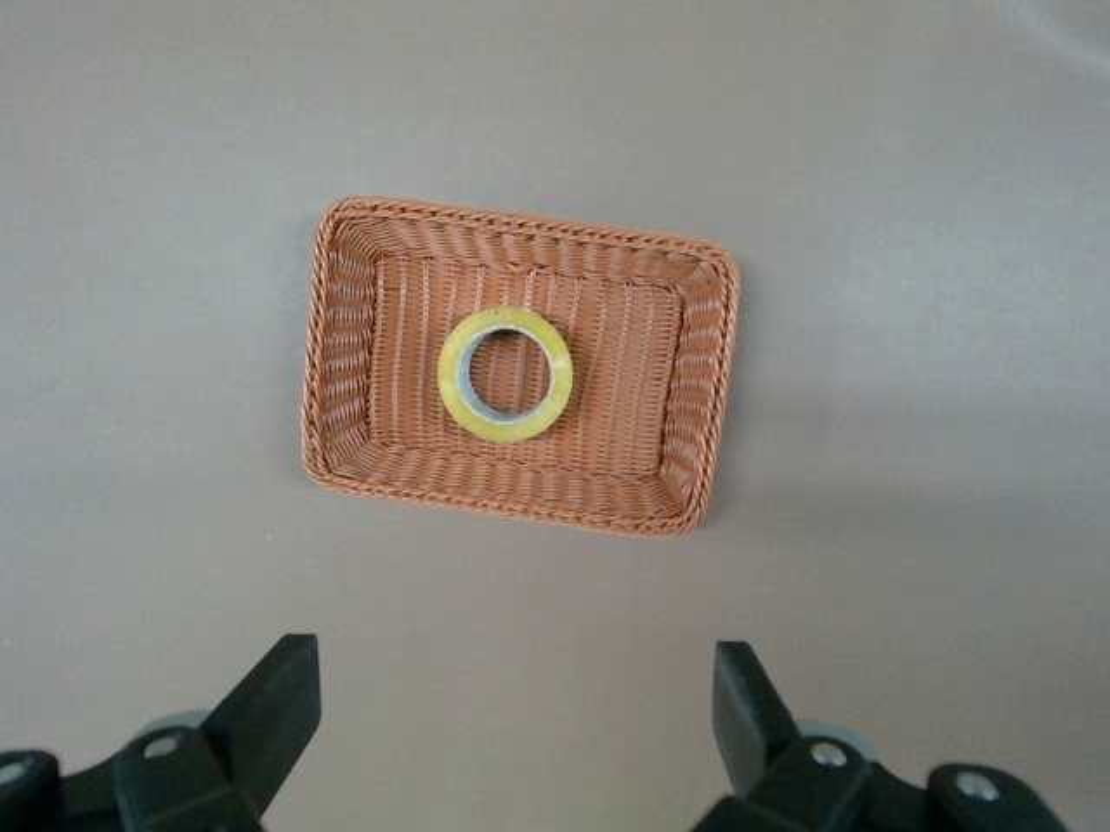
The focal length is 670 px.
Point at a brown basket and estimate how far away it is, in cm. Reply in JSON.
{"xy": [642, 304], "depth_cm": 59.6}
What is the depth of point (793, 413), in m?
0.599
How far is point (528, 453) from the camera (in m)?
0.619
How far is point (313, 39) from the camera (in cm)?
57.4
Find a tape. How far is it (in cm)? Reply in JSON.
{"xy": [498, 425], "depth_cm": 57.8}
